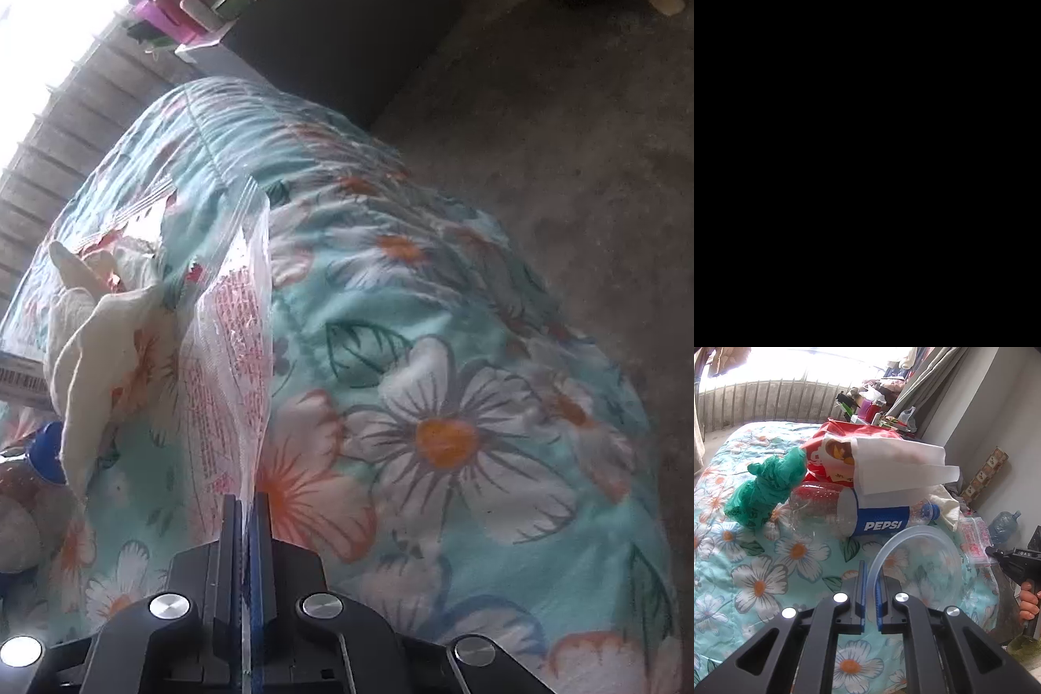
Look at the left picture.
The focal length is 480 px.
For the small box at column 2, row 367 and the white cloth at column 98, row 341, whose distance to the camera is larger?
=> small box
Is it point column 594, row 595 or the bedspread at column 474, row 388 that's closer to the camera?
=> point column 594, row 595
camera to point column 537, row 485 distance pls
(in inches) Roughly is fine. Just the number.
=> 5
